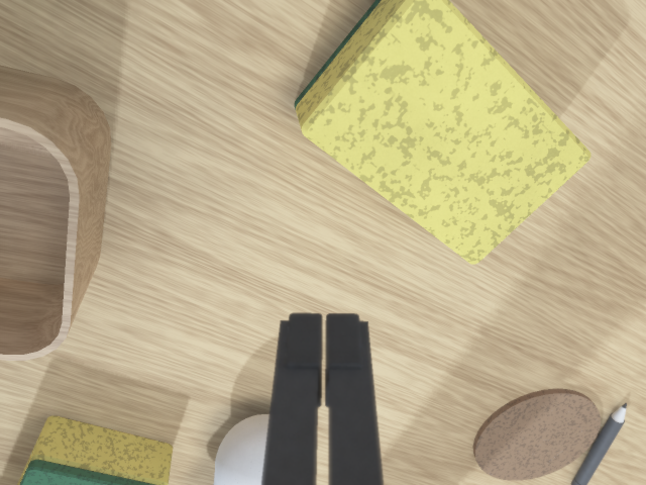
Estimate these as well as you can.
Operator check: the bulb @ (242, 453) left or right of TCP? Left.
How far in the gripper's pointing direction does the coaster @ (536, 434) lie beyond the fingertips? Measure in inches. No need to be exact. Roughly 5 in.
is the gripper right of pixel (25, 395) Yes.
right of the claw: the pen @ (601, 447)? Yes.
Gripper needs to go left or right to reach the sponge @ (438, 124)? Right.
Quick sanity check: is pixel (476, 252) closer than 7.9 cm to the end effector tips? No.
